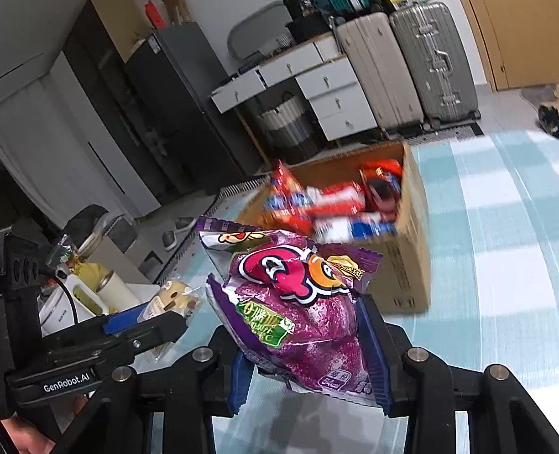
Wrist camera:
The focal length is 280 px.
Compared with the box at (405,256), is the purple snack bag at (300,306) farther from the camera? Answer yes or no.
no
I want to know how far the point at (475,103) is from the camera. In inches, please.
47.6 inches
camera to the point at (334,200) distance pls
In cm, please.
28.7 centimetres
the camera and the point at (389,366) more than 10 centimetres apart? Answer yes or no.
no
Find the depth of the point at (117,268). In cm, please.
123.1 centimetres
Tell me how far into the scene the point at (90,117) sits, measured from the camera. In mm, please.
2437 millimetres
